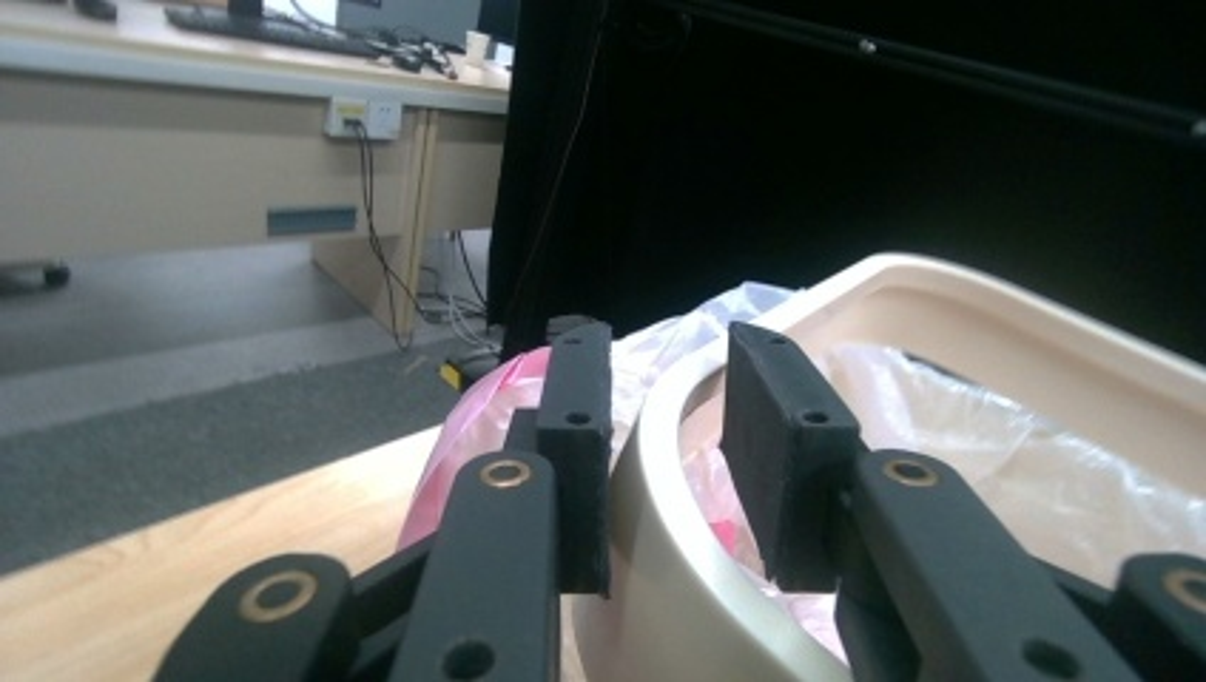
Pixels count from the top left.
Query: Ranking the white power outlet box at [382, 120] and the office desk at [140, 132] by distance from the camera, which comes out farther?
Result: white power outlet box
